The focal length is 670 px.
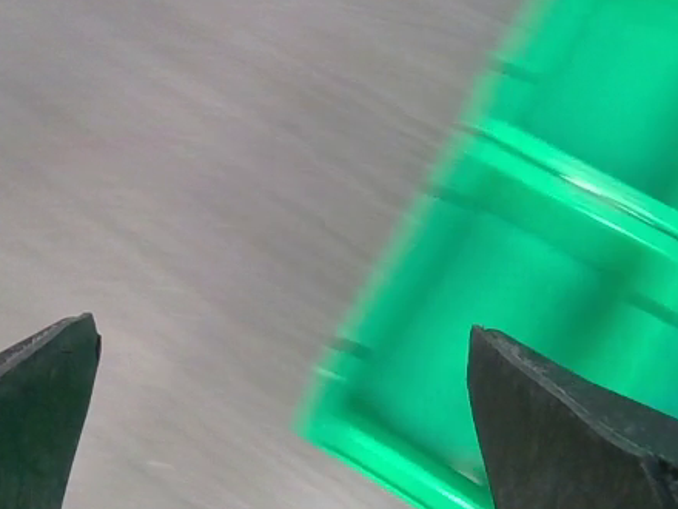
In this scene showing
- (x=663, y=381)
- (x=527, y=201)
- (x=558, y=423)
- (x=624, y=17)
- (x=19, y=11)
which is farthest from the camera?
(x=19, y=11)

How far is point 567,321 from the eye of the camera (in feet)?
1.293

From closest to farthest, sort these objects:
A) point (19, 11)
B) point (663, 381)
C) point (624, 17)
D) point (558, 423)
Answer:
point (558, 423)
point (663, 381)
point (624, 17)
point (19, 11)

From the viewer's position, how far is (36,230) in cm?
42.9

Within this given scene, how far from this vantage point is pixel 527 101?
0.408 metres

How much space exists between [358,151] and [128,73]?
166 millimetres

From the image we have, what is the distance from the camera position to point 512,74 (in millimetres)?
374

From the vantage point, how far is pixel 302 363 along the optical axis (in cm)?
40.5

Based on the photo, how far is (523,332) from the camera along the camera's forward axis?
1.308 feet

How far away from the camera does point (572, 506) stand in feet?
0.321

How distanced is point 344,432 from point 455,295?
0.109 meters

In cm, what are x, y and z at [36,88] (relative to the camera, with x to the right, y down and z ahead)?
(-21.0, -11.5, 44.7)

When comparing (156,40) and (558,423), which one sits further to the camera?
(156,40)

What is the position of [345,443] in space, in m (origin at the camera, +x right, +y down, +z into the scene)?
(0.003, 0.101, 0.355)

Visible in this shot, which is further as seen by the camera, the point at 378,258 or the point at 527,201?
the point at 378,258

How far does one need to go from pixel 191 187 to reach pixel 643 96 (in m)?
0.284

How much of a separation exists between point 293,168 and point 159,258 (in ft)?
0.338

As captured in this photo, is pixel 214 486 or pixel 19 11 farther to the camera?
pixel 19 11

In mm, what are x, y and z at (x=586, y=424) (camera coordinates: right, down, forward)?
(34, 23, 93)

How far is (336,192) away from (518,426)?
0.312m

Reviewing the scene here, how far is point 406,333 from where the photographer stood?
1.317 feet

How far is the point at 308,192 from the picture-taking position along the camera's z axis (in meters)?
0.422

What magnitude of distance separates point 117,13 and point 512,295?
0.323 m
